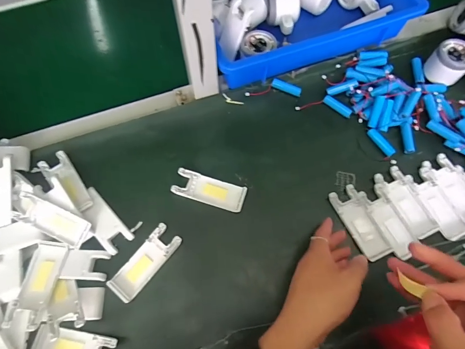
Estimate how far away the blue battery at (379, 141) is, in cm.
47.8
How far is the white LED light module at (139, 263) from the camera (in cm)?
41.4
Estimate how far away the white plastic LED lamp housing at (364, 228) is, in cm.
42.8
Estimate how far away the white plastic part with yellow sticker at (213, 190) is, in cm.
44.9
